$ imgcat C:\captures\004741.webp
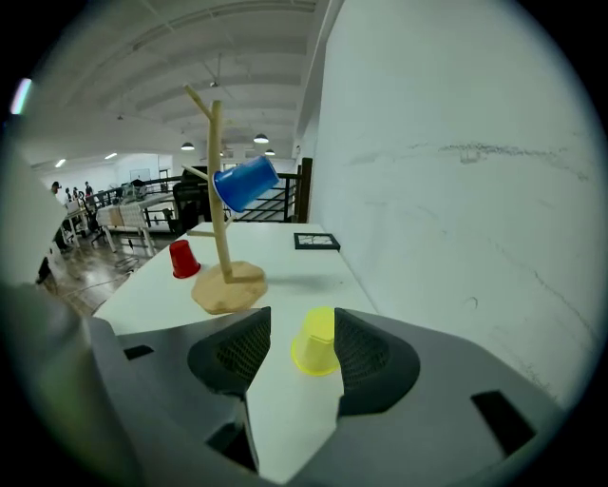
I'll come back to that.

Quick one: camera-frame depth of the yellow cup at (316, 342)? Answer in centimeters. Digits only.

13.4

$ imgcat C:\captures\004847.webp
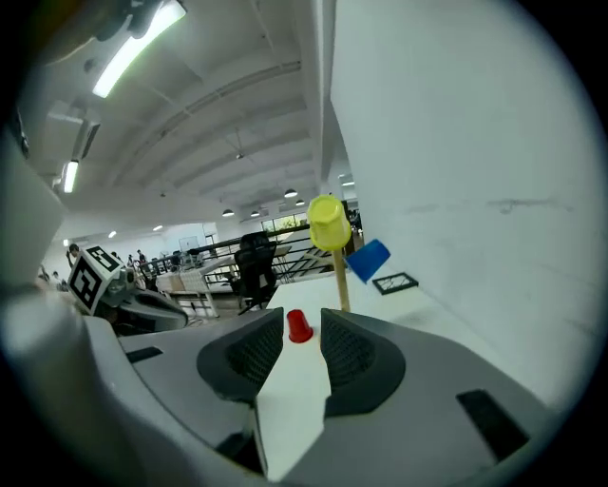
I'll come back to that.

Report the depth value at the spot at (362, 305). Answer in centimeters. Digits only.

44.0

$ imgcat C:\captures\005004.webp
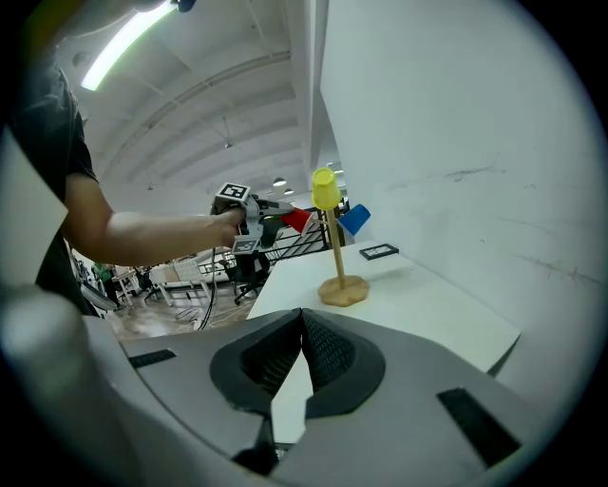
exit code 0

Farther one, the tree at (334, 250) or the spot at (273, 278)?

spot at (273, 278)

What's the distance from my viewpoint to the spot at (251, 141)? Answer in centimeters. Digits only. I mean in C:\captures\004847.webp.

314.5

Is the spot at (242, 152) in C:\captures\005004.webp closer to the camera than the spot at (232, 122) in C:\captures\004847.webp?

no

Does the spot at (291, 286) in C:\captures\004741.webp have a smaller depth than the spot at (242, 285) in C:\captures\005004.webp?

yes

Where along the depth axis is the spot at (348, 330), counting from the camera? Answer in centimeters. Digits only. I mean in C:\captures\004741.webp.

9.3

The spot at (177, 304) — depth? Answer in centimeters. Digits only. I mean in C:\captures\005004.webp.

205.9

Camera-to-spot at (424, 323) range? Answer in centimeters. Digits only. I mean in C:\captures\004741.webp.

14.1

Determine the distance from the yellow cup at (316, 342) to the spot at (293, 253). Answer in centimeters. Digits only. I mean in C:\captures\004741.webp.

31.2

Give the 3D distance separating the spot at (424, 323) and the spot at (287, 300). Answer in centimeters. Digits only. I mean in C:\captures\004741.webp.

22.7

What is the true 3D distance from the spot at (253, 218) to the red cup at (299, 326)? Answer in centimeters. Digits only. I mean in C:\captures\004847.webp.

484.1

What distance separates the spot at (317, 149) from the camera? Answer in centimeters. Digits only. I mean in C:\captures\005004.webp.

255.3

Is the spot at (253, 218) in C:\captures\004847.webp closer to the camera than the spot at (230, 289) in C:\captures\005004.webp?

no

